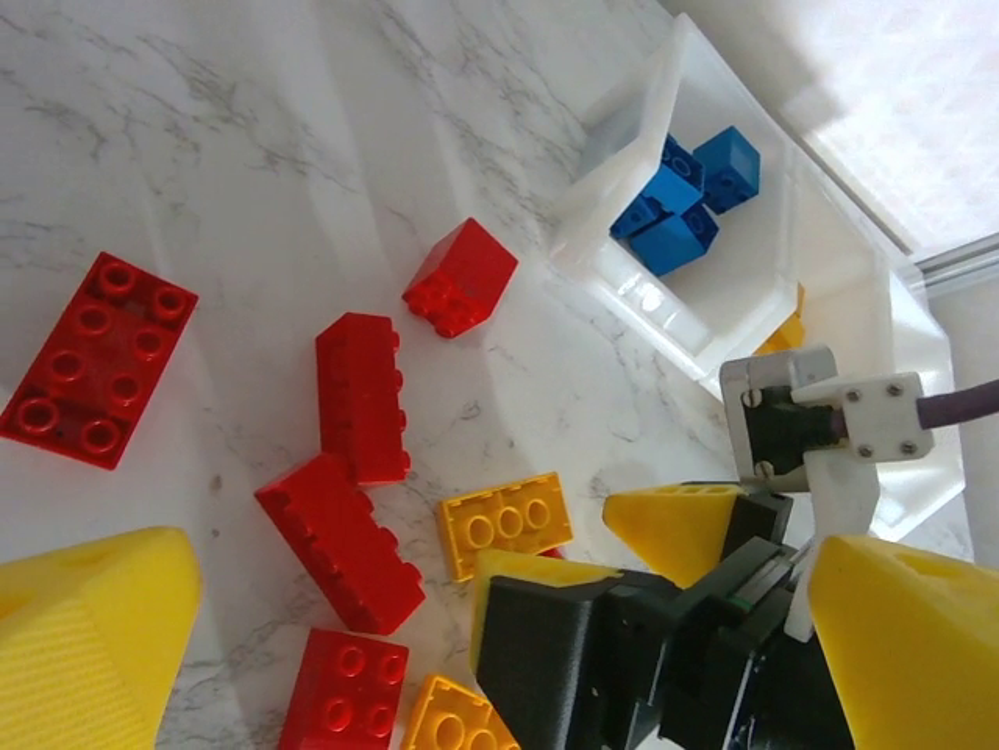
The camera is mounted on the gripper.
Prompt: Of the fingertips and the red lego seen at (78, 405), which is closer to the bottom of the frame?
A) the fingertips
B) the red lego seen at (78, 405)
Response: A)

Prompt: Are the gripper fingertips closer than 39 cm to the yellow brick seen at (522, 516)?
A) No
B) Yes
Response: B)

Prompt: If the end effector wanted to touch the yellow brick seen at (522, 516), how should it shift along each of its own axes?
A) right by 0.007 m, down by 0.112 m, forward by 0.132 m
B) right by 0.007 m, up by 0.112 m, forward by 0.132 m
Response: A)

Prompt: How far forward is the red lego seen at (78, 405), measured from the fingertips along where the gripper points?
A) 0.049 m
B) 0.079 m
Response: B)

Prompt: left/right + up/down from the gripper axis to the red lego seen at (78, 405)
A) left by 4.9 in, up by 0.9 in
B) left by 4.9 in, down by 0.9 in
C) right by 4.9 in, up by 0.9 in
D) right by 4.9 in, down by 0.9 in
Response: B)

